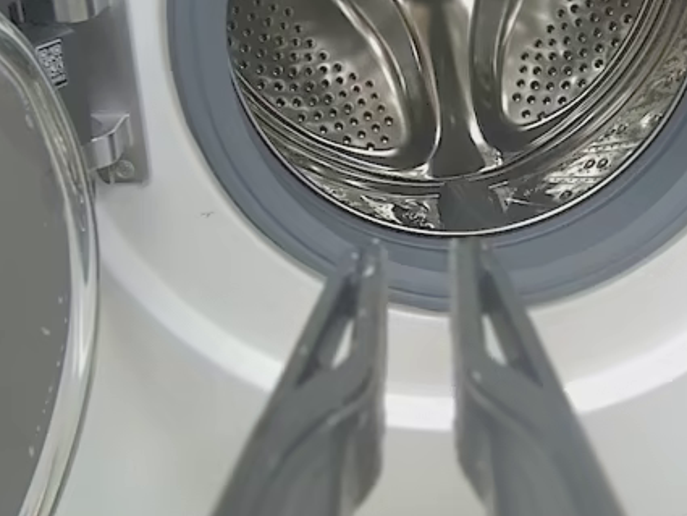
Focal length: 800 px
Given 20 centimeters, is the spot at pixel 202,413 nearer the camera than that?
no
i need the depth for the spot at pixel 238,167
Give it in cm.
46.7 centimeters
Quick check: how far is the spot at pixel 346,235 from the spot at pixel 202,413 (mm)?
151 millimeters
